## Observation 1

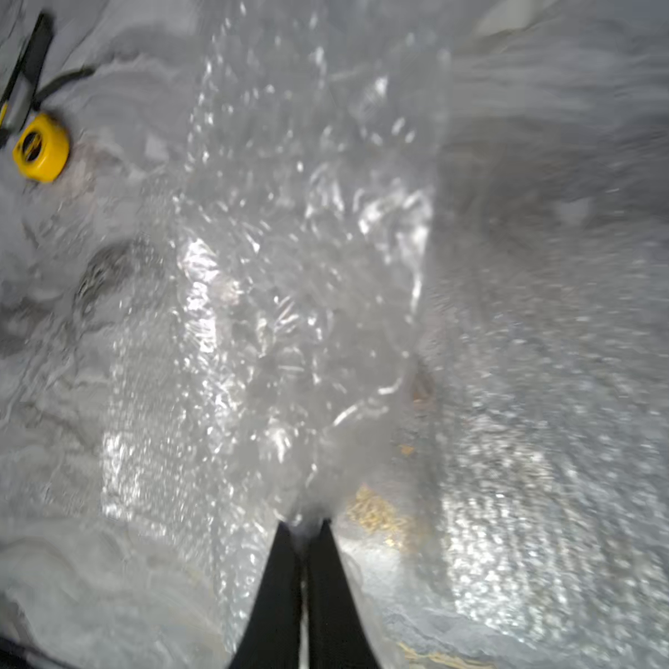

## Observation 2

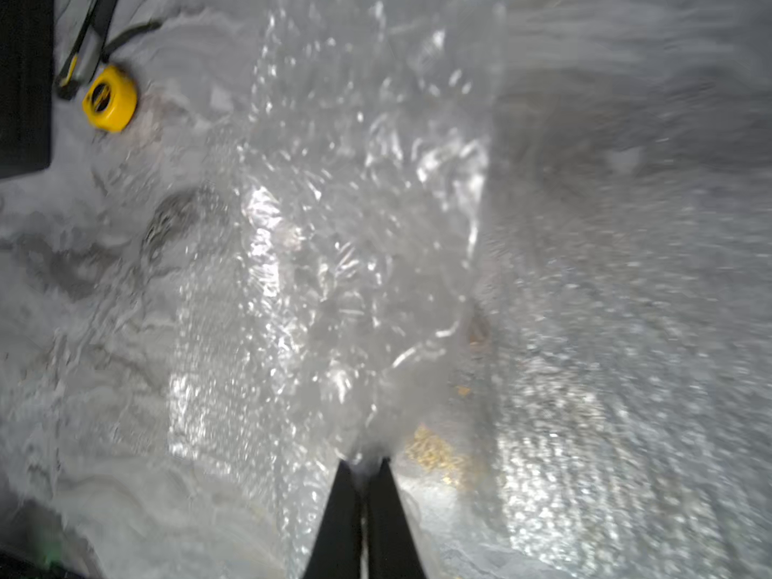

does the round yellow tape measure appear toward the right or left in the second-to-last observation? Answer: left
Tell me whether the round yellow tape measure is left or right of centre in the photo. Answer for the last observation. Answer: left
